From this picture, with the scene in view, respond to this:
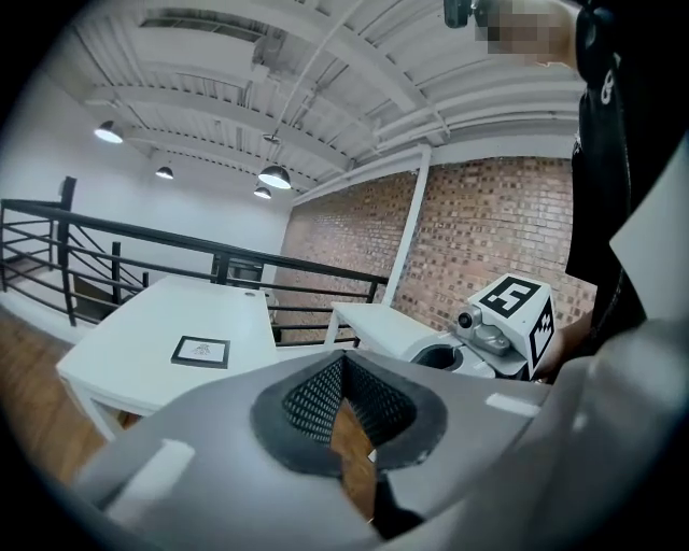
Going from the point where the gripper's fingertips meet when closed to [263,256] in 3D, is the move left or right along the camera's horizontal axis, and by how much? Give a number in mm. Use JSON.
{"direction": "left", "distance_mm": 563}

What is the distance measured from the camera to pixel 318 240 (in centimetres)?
363.2

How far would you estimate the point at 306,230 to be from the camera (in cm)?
437.7

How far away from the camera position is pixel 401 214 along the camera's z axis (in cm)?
185.8

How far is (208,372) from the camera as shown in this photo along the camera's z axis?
11.77 inches

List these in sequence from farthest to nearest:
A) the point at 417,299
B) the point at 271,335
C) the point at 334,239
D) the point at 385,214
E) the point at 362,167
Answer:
the point at 334,239 → the point at 362,167 → the point at 385,214 → the point at 417,299 → the point at 271,335

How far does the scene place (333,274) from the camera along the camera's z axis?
1436 mm

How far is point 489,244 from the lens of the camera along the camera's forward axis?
1057mm

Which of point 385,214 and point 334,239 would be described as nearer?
point 385,214

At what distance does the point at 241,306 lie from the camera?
0.70 meters

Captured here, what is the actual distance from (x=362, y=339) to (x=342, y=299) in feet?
5.44

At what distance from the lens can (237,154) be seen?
3084 millimetres

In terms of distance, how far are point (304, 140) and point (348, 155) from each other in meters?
0.91

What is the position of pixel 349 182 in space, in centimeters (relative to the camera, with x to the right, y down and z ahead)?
(11.6, -177.9, 291.0)

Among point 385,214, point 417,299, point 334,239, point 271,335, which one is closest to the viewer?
point 271,335

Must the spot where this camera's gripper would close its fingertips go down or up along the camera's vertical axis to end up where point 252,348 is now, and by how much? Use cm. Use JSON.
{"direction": "down", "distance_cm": 18.7}

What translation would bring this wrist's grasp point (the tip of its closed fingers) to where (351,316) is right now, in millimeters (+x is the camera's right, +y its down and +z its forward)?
(43, 218, 892)

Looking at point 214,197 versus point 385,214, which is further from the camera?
point 214,197

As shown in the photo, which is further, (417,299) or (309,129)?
(309,129)

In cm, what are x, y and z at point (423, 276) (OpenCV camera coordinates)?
(79.3, 2.1, 151.4)

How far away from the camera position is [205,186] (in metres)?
3.66

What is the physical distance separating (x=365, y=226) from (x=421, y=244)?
1010 millimetres

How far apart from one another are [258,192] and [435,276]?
4648 millimetres

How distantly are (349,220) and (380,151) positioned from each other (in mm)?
1209

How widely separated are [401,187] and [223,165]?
5.37 metres

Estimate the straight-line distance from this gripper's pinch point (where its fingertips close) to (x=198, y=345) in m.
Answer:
0.53

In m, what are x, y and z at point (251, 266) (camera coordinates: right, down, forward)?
(-3.198, -0.265, 5.223)
